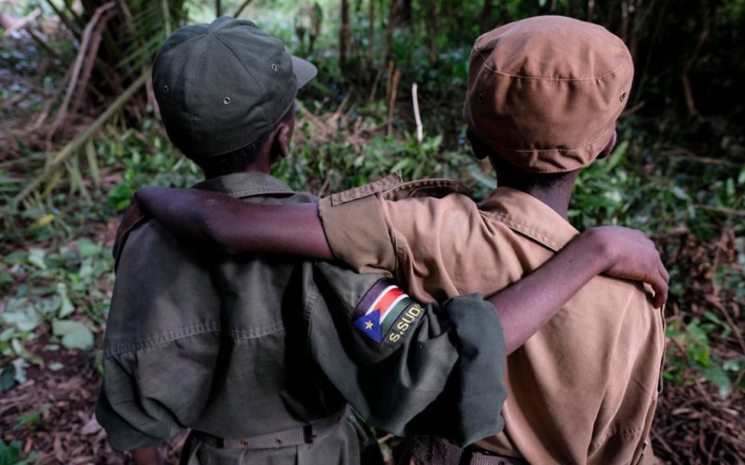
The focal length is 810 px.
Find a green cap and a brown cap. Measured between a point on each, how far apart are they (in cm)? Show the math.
Green cap: pixel (224, 85), depth ~ 91.5 cm
Brown cap: pixel (548, 91), depth ~ 87.3 cm
Difference across the image ~ 35.8 cm
Depth difference = 91.5 - 87.3 = 4.2 cm
Distance = sqrt(difference across the image**2 + depth difference**2) = sqrt(35.8**2 + 4.2**2) = 36.0 cm
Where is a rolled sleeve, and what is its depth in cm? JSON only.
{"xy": [413, 362], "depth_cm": 83.9}
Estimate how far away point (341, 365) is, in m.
0.89
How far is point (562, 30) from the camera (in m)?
0.88
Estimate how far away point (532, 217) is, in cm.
92.2
